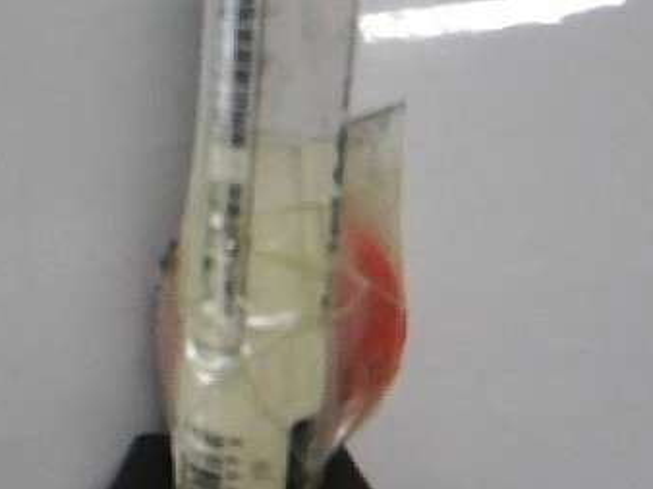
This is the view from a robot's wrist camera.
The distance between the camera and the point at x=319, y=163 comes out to 9.2 centimeters.
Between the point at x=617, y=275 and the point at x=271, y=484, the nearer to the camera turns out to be the point at x=271, y=484.
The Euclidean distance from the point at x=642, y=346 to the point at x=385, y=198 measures 4.0 centimeters.
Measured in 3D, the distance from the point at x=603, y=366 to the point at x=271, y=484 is 5.0 centimeters.
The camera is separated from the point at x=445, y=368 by 12.2 centimeters.
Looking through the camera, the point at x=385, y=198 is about 11.1 centimeters away.
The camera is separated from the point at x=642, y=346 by 12.5 centimeters.
